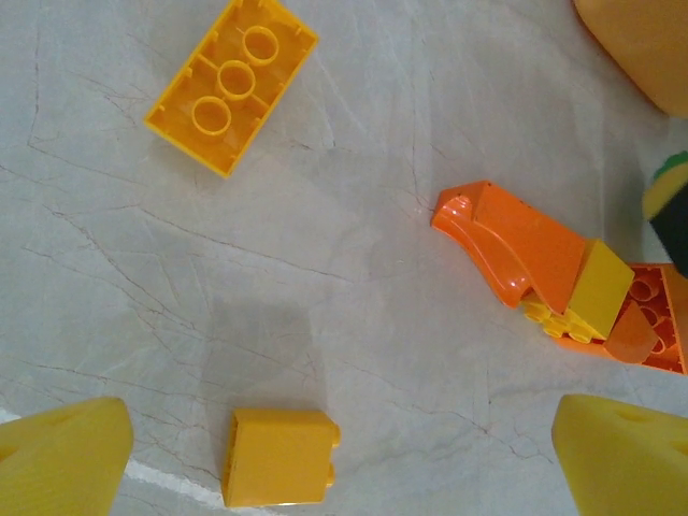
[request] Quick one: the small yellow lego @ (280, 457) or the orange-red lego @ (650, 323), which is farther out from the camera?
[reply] The orange-red lego is farther.
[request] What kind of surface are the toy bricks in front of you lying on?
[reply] A pale grey, marble-look surface
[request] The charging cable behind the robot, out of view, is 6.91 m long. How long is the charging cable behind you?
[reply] The charging cable is 6.91 m long.
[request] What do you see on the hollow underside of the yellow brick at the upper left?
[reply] Three round tubes in a row
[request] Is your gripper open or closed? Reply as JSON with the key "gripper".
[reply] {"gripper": "open"}
